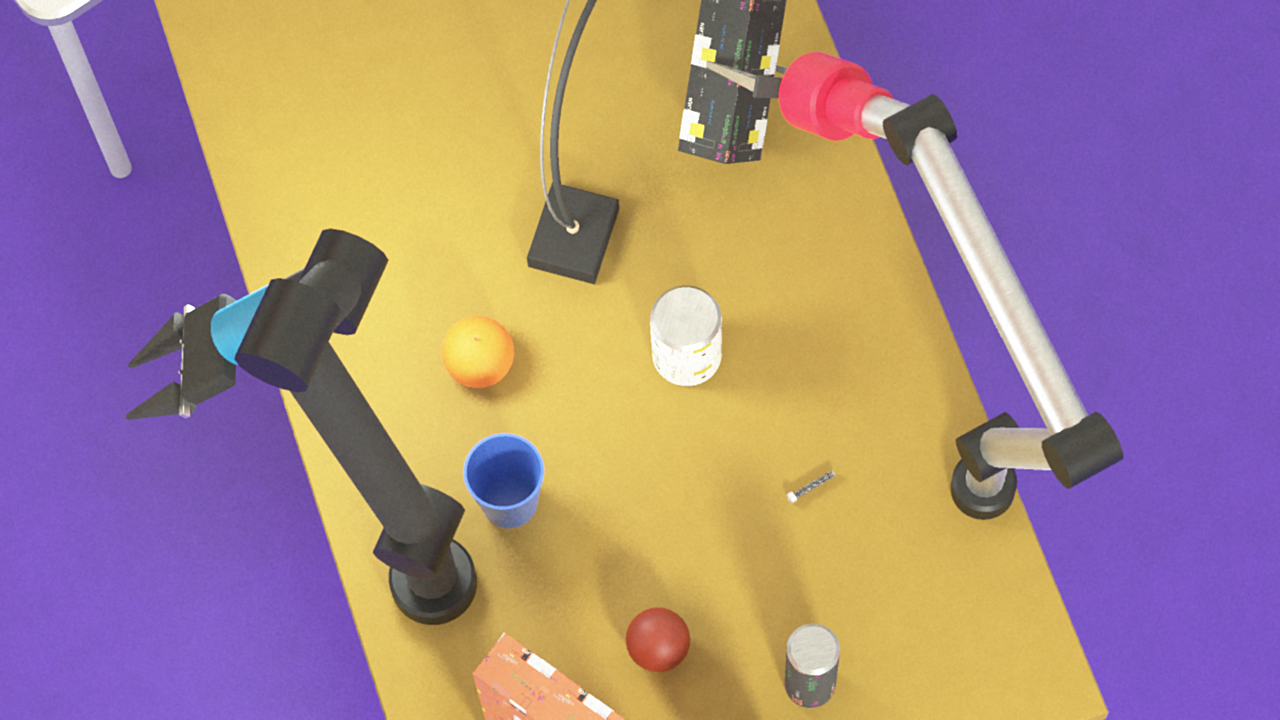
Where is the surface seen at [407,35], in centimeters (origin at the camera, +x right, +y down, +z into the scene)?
(-26.1, -36.4, 353.3)

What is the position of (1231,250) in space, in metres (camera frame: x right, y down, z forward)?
(0.764, -0.141, 4.063)

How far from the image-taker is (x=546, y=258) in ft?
11.14

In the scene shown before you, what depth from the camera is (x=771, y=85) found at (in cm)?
325.9

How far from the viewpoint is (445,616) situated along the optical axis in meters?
3.25

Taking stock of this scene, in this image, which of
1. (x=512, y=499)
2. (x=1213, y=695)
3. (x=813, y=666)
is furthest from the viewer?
(x=1213, y=695)

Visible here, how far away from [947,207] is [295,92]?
83.0 centimetres

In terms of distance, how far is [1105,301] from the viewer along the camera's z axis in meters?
4.04

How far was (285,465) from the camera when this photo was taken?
13.083 feet

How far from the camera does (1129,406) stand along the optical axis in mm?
3988

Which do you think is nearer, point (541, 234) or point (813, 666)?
point (813, 666)

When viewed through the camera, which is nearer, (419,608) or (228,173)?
(419,608)

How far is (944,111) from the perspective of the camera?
3121 millimetres

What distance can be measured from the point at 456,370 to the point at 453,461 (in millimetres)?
99

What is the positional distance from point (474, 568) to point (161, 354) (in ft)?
1.38

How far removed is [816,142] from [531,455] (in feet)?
1.65

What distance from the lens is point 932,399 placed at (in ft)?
11.02
